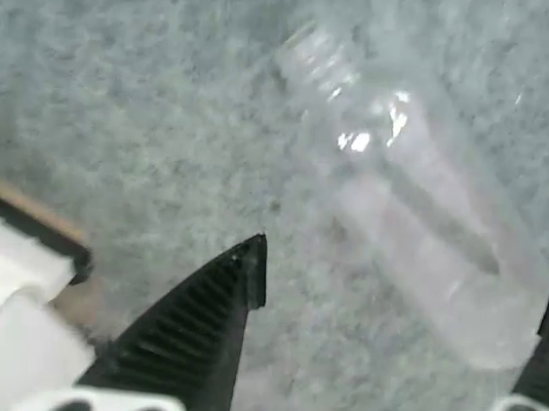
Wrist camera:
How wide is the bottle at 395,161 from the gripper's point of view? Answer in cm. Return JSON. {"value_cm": 5.2}
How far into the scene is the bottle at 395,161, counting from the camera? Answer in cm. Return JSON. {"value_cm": 15.6}
